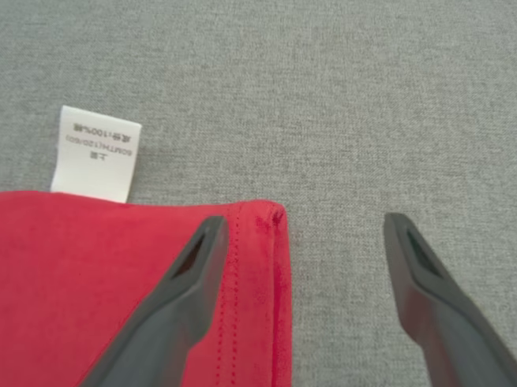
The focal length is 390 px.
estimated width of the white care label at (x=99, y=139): 2.7cm.
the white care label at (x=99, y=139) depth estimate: 13.9cm.
